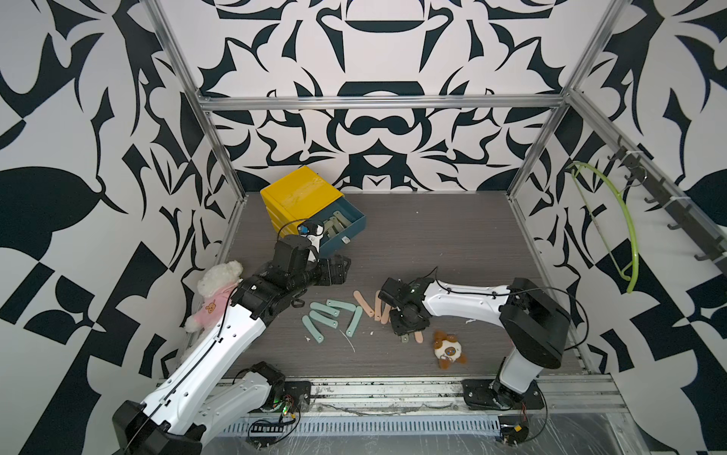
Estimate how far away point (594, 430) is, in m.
0.713
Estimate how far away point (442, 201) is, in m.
1.224
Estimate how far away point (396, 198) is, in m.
1.244
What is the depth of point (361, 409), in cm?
74.3
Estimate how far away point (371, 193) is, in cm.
123.6
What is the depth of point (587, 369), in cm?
82.8
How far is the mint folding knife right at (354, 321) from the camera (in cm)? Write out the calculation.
Edge pixels: (347, 336), (361, 306)
True size ≈ 9.7 cm
Size in pixels = √((361 - 347)² + (336 - 306)²) = 33 px
Focal length ≈ 290 px
Distance from the camera = focal length × true size / size in pixels = 290 × 9.7 / 33 = 85.2 cm
